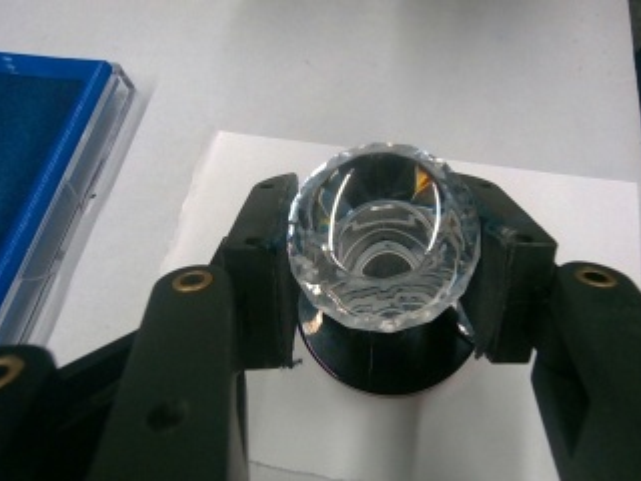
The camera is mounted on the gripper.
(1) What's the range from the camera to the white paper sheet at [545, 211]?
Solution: It's roughly 13.8 centimetres from the lens.
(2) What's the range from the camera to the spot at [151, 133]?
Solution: It's roughly 17.2 centimetres from the lens.
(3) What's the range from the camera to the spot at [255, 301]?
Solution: It's roughly 8.2 centimetres from the lens.
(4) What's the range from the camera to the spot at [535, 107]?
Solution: It's roughly 15.3 centimetres from the lens.
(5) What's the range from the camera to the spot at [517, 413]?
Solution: It's roughly 11.7 centimetres from the lens.
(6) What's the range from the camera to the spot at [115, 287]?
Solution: It's roughly 14.9 centimetres from the lens.
